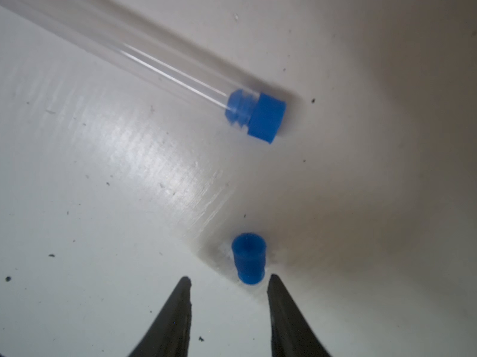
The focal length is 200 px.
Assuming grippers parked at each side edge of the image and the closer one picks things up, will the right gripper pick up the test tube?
no
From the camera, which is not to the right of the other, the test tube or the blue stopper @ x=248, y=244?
the test tube
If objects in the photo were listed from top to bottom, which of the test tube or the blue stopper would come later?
the blue stopper
